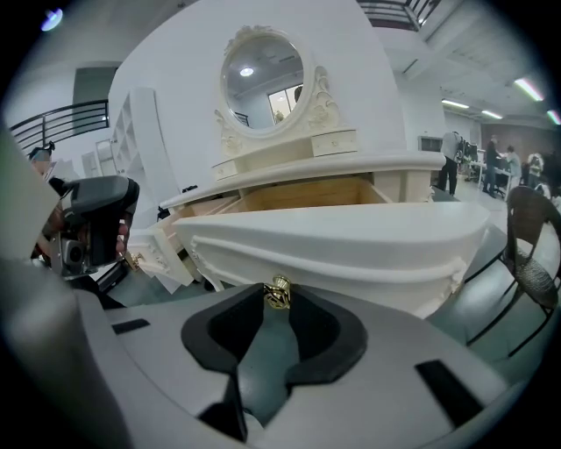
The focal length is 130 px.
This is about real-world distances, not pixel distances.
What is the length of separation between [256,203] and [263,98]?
60.9 cm

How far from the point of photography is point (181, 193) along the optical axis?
42.47 inches

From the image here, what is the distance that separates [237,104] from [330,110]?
0.511 metres

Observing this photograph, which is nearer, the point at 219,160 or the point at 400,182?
the point at 400,182

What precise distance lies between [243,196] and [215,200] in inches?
5.73

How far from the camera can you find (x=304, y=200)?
352mm

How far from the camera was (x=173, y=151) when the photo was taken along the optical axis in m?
0.894

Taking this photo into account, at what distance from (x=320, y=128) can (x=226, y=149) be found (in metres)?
0.531

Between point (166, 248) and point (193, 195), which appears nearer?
point (166, 248)

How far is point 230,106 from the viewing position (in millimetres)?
596

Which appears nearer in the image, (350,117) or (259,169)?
(350,117)

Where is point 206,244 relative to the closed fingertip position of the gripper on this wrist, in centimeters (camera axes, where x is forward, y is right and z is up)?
(3.7, -7.9, 2.6)

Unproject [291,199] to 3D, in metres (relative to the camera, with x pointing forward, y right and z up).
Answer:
(0.364, 0.033, 0.062)

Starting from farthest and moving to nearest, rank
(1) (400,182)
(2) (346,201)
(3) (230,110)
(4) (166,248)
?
1. (3) (230,110)
2. (2) (346,201)
3. (1) (400,182)
4. (4) (166,248)

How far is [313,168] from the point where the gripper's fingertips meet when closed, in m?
0.203

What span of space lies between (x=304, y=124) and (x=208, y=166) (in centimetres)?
68.4

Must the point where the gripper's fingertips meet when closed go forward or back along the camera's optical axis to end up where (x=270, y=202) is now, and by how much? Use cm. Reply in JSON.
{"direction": "forward", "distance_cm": 28.7}

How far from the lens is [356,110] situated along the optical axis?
16.71 inches

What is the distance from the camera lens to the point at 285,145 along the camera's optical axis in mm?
514

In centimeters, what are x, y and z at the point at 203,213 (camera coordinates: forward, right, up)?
(51.2, -31.8, 3.4)

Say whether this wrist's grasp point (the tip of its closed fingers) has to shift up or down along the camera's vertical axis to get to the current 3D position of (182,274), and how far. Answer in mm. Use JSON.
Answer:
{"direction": "down", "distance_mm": 50}

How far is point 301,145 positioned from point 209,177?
695 mm

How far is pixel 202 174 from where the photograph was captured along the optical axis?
0.871 meters

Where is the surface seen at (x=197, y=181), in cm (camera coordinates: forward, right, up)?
(91.8, -63.9, 31.7)

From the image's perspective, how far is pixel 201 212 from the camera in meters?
0.517

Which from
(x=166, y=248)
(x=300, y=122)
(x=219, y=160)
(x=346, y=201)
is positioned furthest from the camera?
(x=219, y=160)

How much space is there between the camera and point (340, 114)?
0.452m
